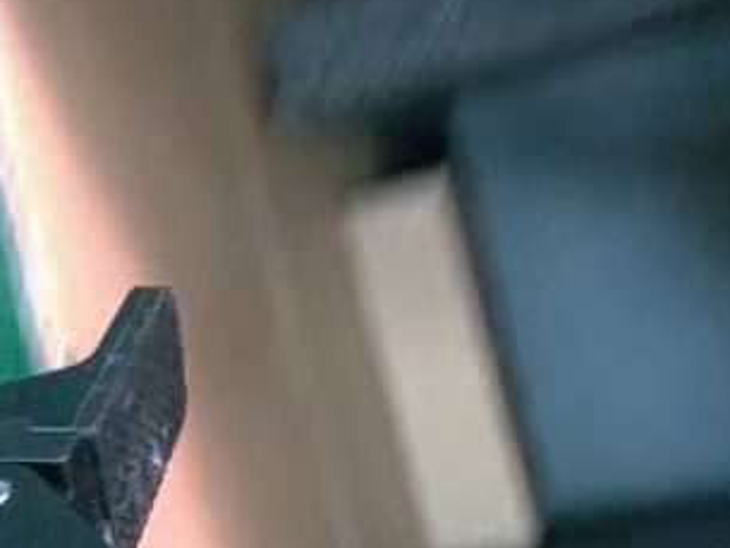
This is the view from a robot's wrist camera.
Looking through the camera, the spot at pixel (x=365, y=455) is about 18.0 inches away.
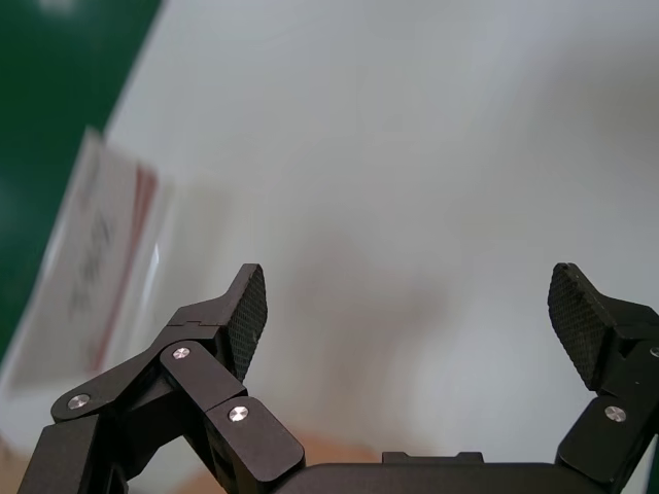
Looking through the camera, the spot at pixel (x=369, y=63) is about 17.4 inches away.
